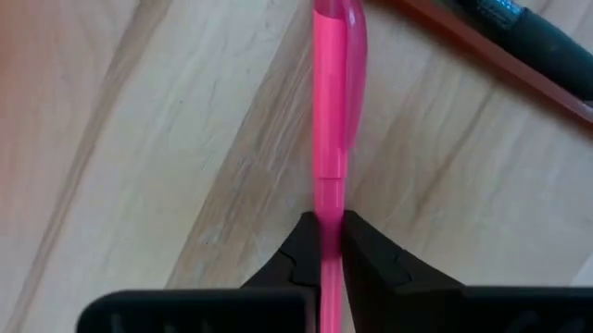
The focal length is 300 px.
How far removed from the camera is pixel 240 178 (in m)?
0.100

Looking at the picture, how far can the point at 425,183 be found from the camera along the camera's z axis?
0.336 ft

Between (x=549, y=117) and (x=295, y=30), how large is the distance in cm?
8.6

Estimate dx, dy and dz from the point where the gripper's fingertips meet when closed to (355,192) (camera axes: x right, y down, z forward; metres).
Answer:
(0.009, -0.011, -0.007)

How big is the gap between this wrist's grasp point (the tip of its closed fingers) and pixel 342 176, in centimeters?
2.1

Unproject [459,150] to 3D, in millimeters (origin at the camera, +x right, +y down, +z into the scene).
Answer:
(53, -7, 100)

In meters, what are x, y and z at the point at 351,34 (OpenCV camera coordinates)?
(0.016, -0.041, 0.090)

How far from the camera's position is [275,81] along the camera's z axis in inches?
3.67

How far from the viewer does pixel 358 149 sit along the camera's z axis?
0.101m

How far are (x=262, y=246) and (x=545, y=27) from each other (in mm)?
110

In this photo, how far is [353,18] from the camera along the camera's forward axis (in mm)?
88

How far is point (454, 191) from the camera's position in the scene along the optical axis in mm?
103

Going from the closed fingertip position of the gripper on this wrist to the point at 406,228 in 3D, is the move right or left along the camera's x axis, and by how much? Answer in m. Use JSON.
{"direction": "right", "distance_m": 0.028}

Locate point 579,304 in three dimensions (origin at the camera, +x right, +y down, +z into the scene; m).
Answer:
(0.032, 0.016, 0.035)

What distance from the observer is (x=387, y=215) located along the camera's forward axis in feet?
0.342

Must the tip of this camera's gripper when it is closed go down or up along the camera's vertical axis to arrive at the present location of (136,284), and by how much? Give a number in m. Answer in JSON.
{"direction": "down", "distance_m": 0.023}

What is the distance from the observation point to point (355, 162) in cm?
10.1

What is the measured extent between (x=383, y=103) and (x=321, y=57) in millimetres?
25

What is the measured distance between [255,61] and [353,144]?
41mm

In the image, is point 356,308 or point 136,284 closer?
point 356,308

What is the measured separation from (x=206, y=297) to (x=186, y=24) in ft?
0.273

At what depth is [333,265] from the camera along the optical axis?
3.90 inches

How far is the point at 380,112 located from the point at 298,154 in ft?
0.098
